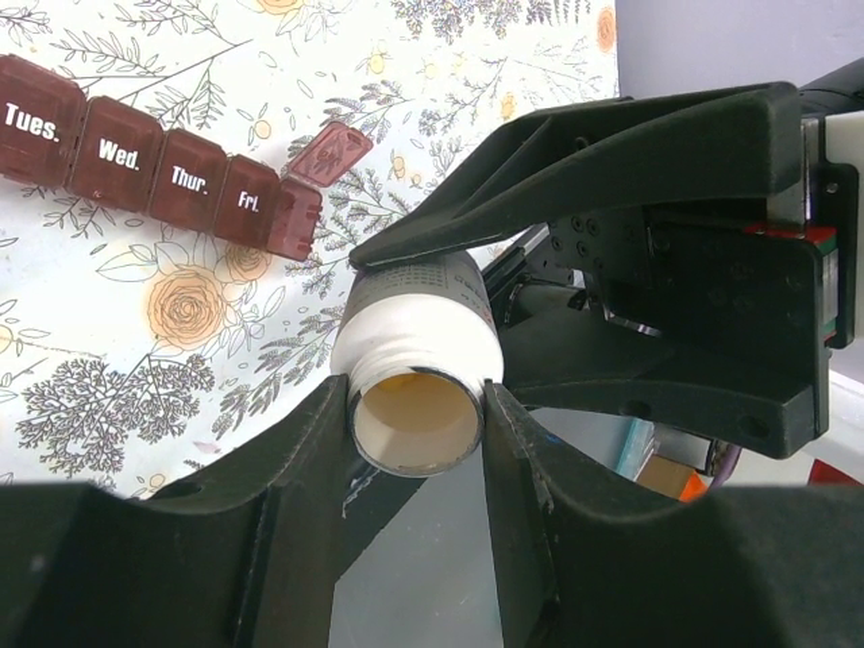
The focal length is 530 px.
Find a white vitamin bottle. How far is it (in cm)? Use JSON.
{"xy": [419, 350], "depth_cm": 13.3}
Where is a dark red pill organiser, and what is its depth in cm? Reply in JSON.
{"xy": [100, 149], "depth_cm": 19.9}
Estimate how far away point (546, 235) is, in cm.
49.7
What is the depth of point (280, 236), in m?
0.264
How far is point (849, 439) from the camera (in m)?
0.336
